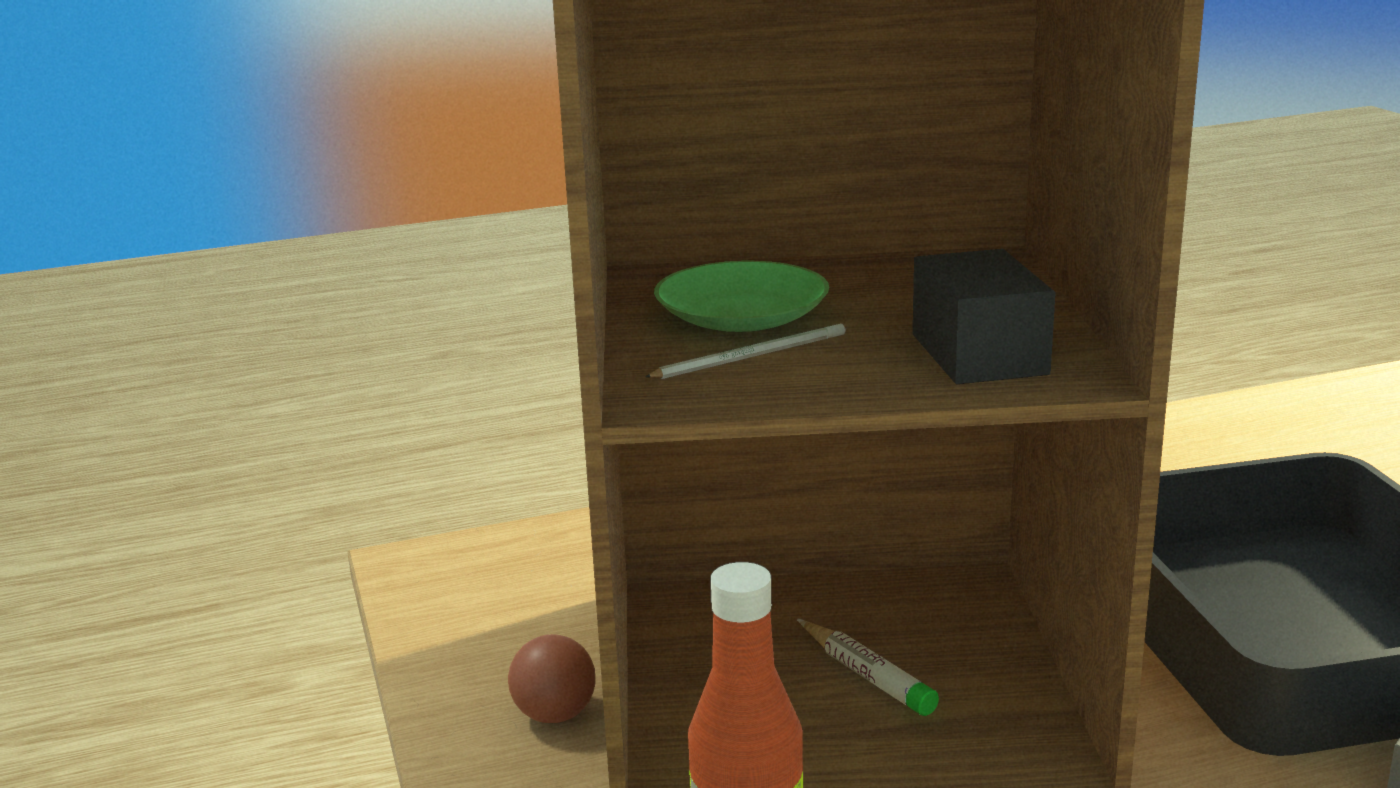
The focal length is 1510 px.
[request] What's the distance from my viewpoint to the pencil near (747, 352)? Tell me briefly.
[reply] Roughly 91.0 cm from the viewpoint.
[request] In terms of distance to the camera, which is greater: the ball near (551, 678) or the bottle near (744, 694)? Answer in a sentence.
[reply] I think the ball.
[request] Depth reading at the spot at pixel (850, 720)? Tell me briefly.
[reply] 101.3 cm or so.
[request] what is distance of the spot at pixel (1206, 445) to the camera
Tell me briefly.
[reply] Around 140.5 cm.
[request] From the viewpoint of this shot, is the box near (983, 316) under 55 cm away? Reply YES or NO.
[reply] NO
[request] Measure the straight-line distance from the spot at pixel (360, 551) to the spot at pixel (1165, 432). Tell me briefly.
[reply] Just about 75.2 cm.
